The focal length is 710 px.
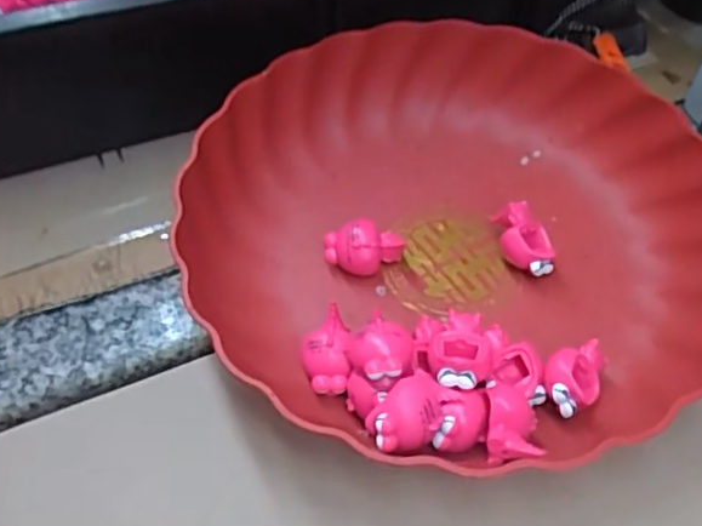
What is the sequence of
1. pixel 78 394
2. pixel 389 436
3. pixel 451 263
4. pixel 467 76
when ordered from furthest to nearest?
1. pixel 467 76
2. pixel 451 263
3. pixel 78 394
4. pixel 389 436

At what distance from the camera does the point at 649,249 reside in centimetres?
35.1

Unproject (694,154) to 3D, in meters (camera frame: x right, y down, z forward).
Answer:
(0.169, -0.053, 0.341)

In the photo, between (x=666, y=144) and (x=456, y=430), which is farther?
(x=666, y=144)

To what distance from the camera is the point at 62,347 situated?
0.327 metres

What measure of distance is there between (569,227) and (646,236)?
0.039m

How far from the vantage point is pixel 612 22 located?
1.481 ft

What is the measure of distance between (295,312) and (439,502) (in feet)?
0.363

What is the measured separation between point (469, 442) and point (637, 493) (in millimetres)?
70

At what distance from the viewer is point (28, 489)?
0.950 ft

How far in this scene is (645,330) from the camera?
324mm

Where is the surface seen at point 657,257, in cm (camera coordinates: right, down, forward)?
(15.2, -0.3, 34.6)

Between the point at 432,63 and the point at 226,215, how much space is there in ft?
0.474

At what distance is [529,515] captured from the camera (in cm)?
27.2

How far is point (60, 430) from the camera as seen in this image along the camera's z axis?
11.97 inches

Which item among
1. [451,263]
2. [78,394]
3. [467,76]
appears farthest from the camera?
[467,76]

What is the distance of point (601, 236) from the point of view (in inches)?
14.38

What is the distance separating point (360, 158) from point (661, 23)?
0.806ft

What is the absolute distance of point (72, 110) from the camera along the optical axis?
0.371 m

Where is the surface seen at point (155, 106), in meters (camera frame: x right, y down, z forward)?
(-0.104, -0.084, 0.388)

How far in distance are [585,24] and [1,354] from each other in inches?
15.07

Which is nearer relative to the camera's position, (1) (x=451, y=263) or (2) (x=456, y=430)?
(2) (x=456, y=430)

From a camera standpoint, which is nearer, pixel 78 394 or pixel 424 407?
pixel 424 407
